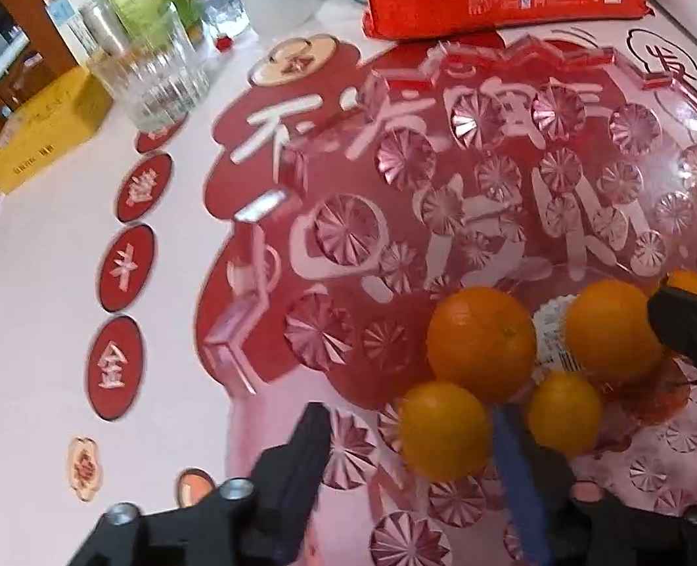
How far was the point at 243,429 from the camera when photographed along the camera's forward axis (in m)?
0.113

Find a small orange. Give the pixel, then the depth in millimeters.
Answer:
(445, 438), 117 millimeters

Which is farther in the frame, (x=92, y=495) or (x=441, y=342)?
(x=92, y=495)

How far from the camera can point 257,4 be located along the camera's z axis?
29.7 centimetres

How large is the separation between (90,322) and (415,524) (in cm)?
23.7

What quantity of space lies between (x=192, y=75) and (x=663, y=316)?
1.144 ft

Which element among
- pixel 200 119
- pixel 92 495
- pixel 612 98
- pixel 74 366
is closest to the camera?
pixel 612 98

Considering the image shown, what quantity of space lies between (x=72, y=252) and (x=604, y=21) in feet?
1.653

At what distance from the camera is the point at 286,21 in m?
0.317

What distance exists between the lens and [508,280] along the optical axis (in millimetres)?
183

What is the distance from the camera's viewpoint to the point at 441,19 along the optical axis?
0.255m

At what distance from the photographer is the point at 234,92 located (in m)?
0.297

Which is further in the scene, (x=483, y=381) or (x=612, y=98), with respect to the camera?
(x=612, y=98)

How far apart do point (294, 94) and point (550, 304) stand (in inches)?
9.02

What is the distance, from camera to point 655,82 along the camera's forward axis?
0.462 feet

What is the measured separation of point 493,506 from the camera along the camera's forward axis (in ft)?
0.429

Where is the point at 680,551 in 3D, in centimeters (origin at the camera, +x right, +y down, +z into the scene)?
(6.2, 5.1, 4.4)

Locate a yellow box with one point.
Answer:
[48,130]

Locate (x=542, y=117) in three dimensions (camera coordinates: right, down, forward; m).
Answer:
(0.094, -0.086, 0.174)
